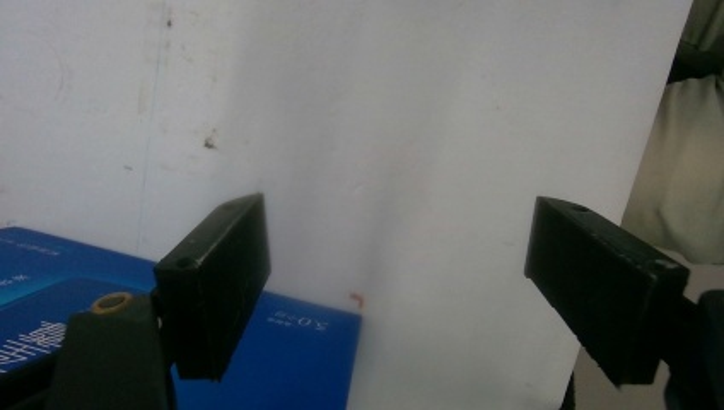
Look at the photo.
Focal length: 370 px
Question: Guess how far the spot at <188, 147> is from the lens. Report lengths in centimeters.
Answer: It's about 23.1cm away.

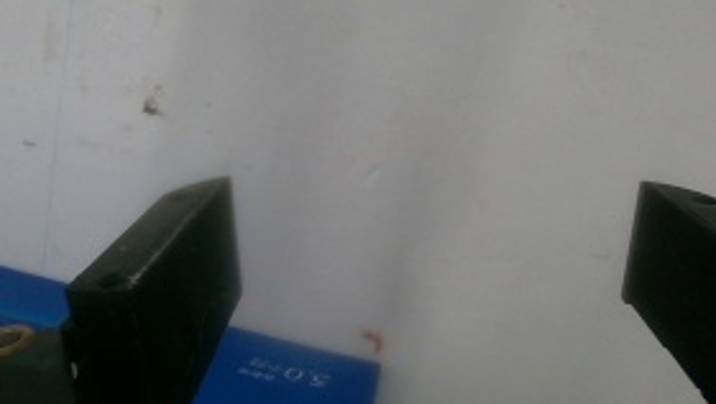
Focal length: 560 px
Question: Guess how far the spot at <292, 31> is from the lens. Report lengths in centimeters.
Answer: It's about 22.2cm away.

